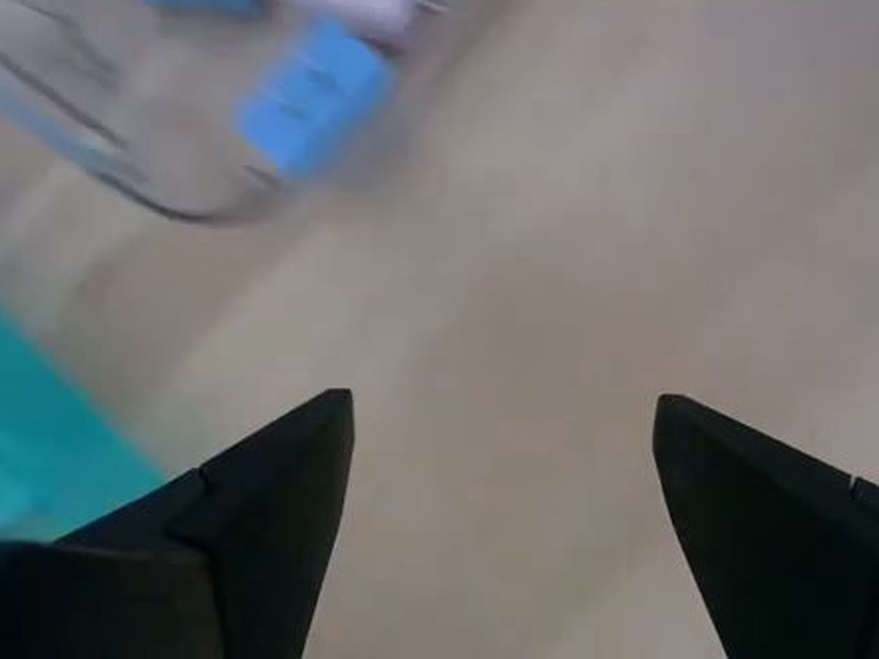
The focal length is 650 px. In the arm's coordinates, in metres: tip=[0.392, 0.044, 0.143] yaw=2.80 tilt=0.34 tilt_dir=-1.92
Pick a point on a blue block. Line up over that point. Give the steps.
Blue block: at (327, 88)
Where the gripper would land: (467, 349)
Gap right in the picture ~ -0.046 m
Gap up in the picture ~ 0.084 m
Picture right, in the arm's axes = (cos(yaw), sin(yaw)) = (cos(2.80), sin(2.80)) = (-0.942, 0.335)
Picture up, in the arm's axes = (-sin(yaw), cos(yaw)) = (-0.335, -0.942)
Move = gap right * picture right + gap up * picture up = -0.046 * (-0.942, 0.335) + 0.084 * (-0.335, -0.942) = (0.015, -0.095) m
Goal = tip + move = (0.392, 0.044) + (0.015, -0.095) = (0.407, -0.051) m
Length of the move = sqrt(0.015**2 + (-0.095)**2) = 0.096 m
Lined up before the move (within 0.02 m)? 0.096 >= 0.02, so no
